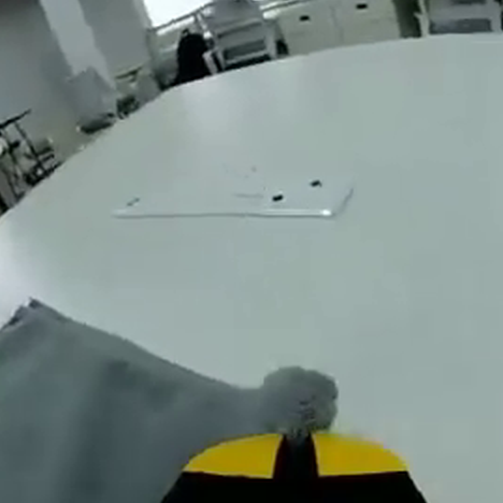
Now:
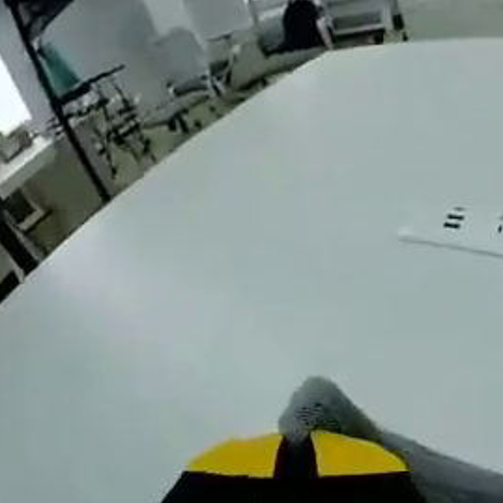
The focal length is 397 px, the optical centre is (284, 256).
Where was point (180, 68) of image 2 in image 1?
[88, 106]
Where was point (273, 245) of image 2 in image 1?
[50, 234]
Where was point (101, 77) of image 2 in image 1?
[9, 123]
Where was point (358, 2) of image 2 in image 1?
[246, 31]
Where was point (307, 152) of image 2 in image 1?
[98, 175]
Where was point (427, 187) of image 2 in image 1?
[135, 186]
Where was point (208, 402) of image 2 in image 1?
out of view
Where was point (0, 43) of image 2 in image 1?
out of view
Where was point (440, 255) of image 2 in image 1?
[113, 223]
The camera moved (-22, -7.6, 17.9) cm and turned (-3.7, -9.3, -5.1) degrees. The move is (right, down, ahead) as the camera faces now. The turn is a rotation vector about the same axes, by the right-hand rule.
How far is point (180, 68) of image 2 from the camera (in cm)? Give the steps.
Same point in image 1: (88, 106)
Lens distortion: too large to triangulate
Depth by eye: about 300.7 cm
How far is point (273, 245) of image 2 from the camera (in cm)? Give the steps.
Same point in image 1: (50, 234)
Lens distortion: too large to triangulate
Depth by eye: about 32.5 cm
